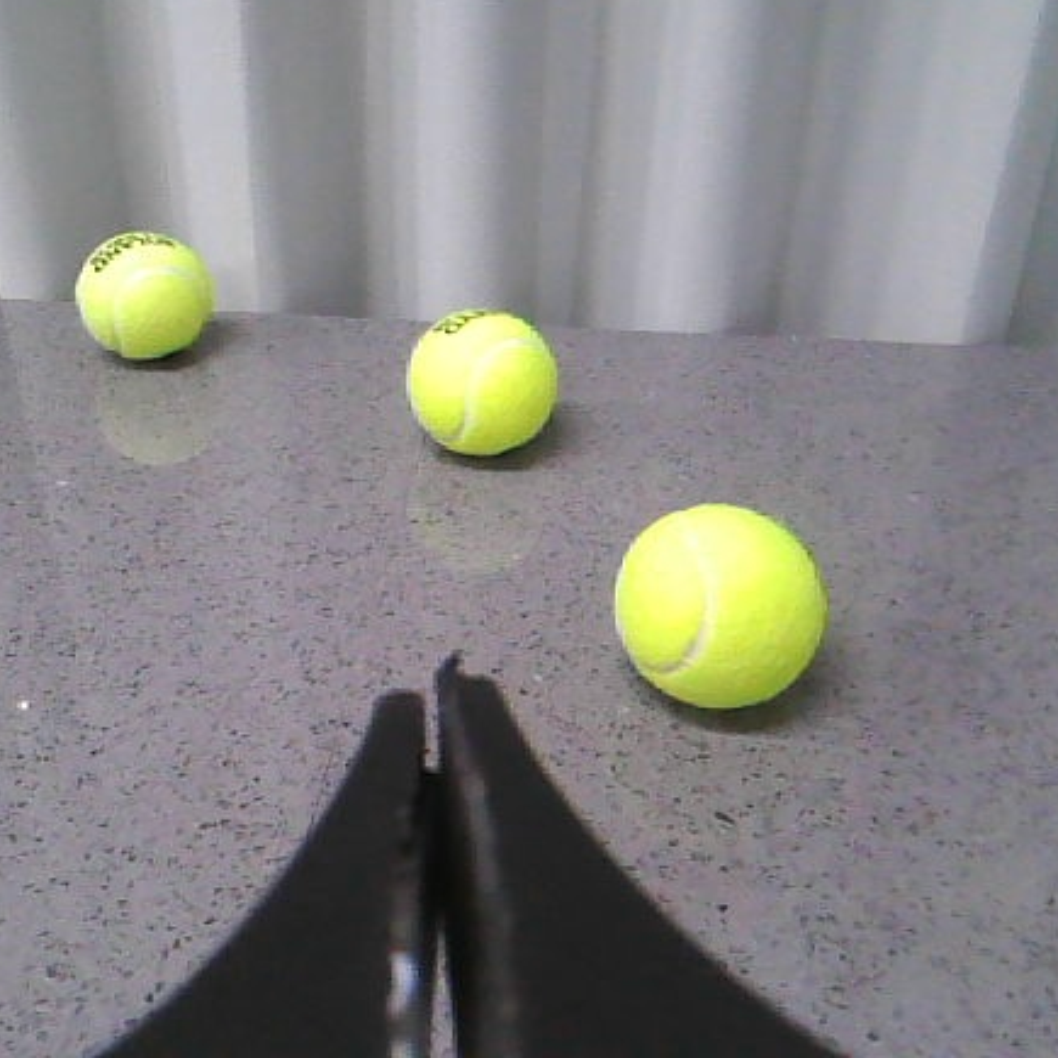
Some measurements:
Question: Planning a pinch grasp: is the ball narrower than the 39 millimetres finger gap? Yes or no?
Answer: No

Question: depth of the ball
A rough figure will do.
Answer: 366 millimetres

